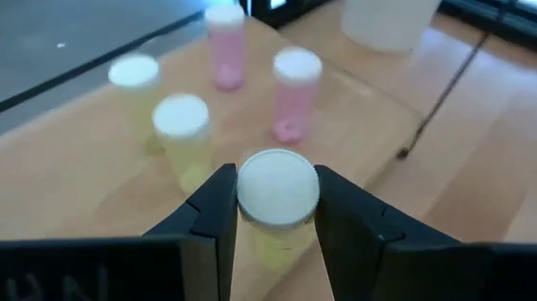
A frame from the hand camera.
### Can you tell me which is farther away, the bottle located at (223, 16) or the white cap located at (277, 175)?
the bottle

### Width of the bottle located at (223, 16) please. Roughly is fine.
1 in

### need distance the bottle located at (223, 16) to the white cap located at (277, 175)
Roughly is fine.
6 in

